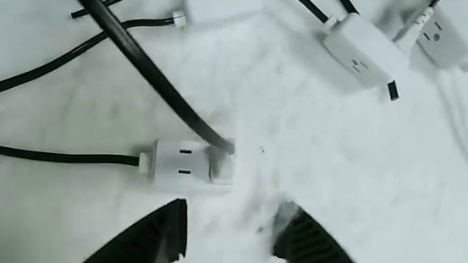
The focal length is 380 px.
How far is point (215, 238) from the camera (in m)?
0.228
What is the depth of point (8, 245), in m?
0.210
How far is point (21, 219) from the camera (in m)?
0.214
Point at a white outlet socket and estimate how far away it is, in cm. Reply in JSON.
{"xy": [179, 165], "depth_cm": 22.8}
